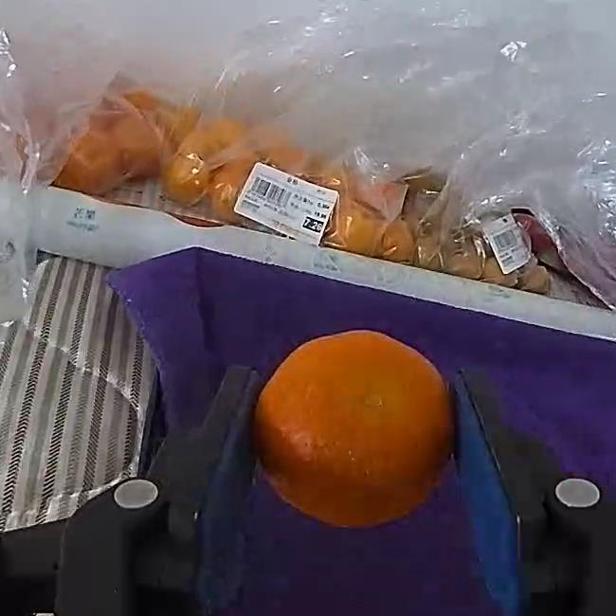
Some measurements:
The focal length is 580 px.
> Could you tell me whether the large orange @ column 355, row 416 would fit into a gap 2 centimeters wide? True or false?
false
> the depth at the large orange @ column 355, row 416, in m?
~0.102 meters
